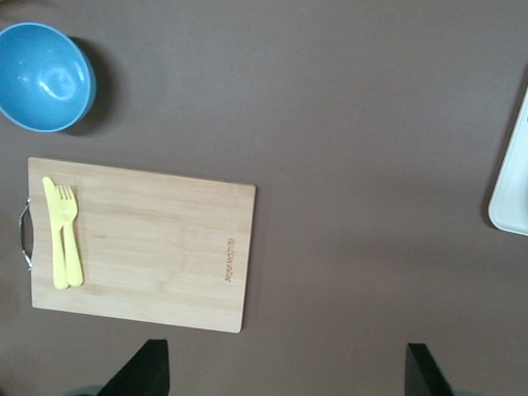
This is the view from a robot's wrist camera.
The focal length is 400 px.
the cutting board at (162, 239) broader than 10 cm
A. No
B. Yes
B.

